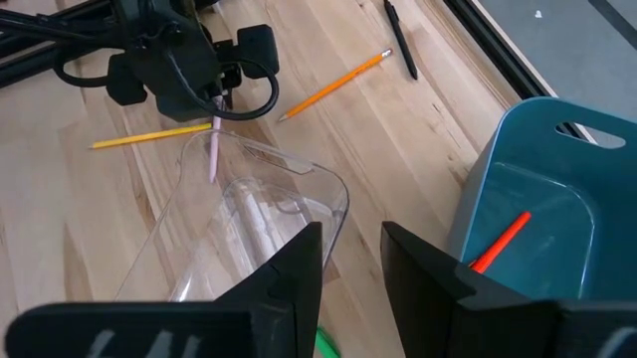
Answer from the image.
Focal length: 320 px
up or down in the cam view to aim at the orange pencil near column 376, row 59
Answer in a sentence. To line up on the orange pencil near column 376, row 59, the camera view shows the gripper should go up.
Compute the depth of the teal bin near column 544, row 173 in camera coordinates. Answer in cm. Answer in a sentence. Relative to the camera, the teal bin near column 544, row 173 sits at a depth of 39.0 centimetres.
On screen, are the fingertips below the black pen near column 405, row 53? Yes.
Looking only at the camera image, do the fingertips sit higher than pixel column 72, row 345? Yes.
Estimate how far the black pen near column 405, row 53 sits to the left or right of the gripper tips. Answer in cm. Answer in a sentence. The side offset from the fingertips to the black pen near column 405, row 53 works out to 10.4 centimetres right.
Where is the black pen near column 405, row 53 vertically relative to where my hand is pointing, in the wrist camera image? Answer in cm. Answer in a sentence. In the eye-in-hand camera, the up/down gap between the gripper's aim and the black pen near column 405, row 53 is 6.3 centimetres up.
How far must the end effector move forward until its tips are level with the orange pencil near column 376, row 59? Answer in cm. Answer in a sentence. In the pointing direction, the distance still to close between the jaws and the orange pencil near column 376, row 59 is 39.4 centimetres.
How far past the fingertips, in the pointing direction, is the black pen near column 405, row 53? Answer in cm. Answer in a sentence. Depth-wise, along the approach, the black pen near column 405, row 53 lies in front of the fingers by 39.6 centimetres.
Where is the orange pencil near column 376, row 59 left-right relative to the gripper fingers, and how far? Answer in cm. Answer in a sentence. Measured left/right from the fingertips, the orange pencil near column 376, row 59 sits 6.3 centimetres right.
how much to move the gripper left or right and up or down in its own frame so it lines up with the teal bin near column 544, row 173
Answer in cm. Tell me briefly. Go 25.7 centimetres right and 7.4 centimetres down.
